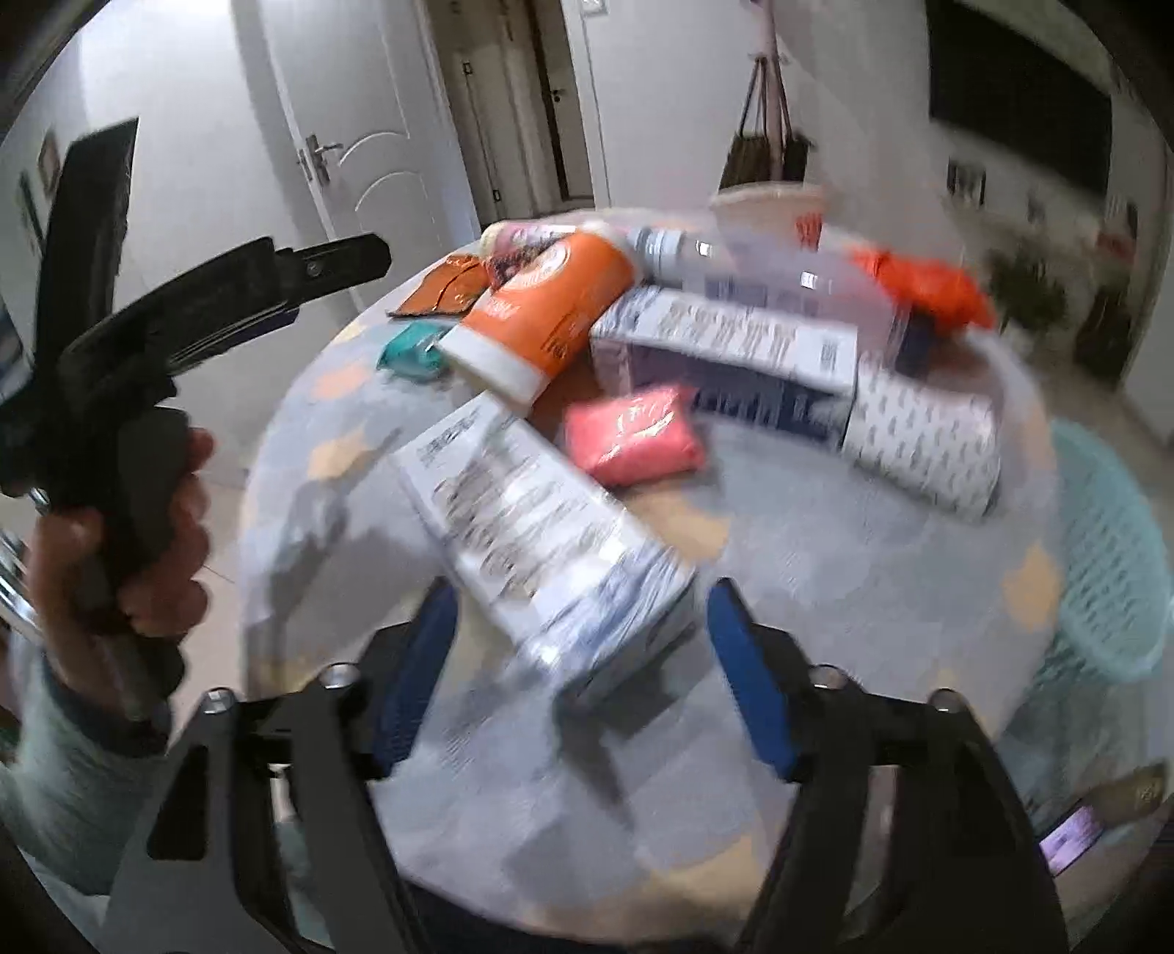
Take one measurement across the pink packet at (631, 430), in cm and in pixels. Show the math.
True span: about 4.1 cm
Edge pixels: (624, 396), (643, 483)
Span in pixels = sqrt((643 - 624)^2 + (483 - 396)^2) = 89 px
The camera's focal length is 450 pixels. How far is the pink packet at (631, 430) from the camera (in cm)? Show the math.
Distance = focal length * true span / span in pixels = 450 * 4.1 / 89 = 20.7 cm
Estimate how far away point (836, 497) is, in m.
0.177
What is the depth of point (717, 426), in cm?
21.5
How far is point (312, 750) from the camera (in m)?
0.052
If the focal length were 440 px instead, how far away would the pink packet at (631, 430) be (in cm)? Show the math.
Distance = focal length * true span / span in pixels = 440 * 4.1 / 89 = 20.3 cm
